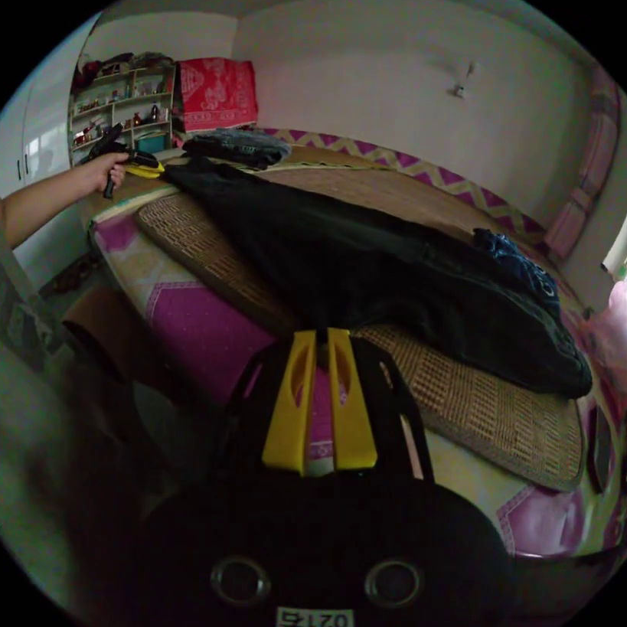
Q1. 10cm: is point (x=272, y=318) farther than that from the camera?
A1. Yep.

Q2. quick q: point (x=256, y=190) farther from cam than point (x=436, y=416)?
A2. Yep.

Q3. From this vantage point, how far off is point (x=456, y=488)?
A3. 12.3cm.

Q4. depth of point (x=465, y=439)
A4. 15.3cm.

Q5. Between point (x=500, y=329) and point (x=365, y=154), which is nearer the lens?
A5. Point (x=500, y=329).

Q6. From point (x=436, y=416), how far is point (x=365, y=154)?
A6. 215.8cm.

